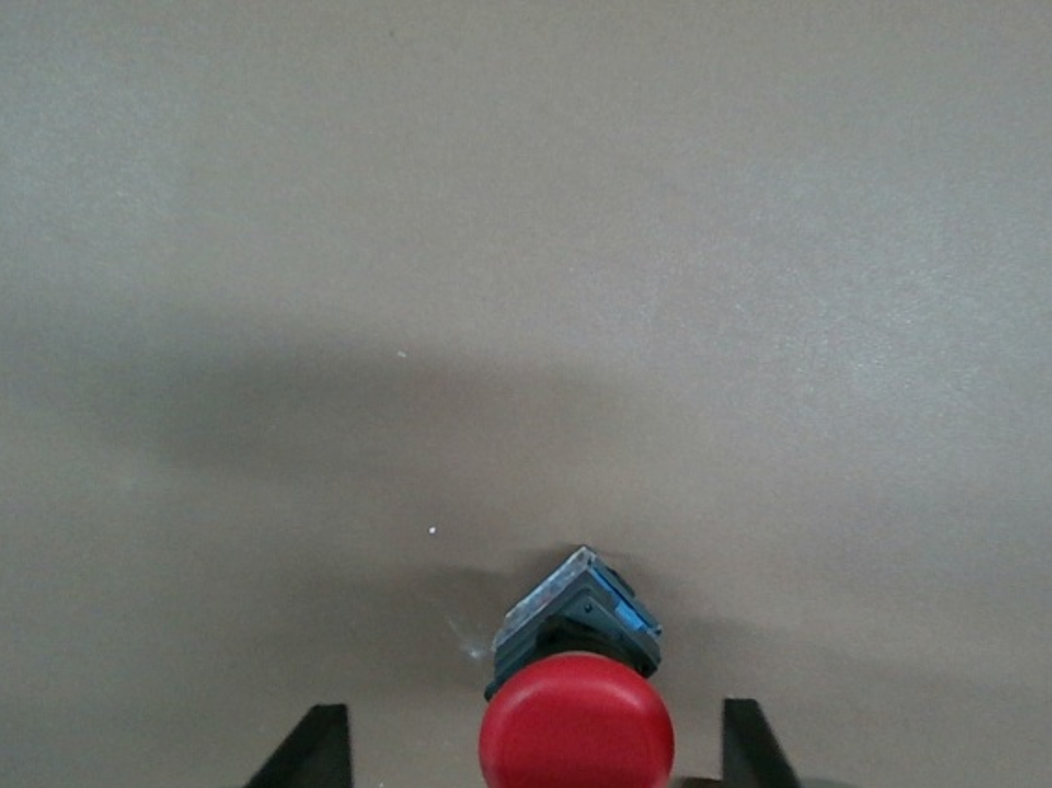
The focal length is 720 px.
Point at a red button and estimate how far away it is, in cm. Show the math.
Location: (575, 738)
Endpoints: (480, 745), (673, 745)
Size in pixels = 673 - 480 = 193 px
Actual size: about 3.8 cm
Distance from the camera = focal length * actual size / size in pixels = 720 * 3.8 / 193 = 14.2 cm
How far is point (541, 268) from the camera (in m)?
0.197
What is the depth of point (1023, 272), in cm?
19.9
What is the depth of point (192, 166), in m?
0.191
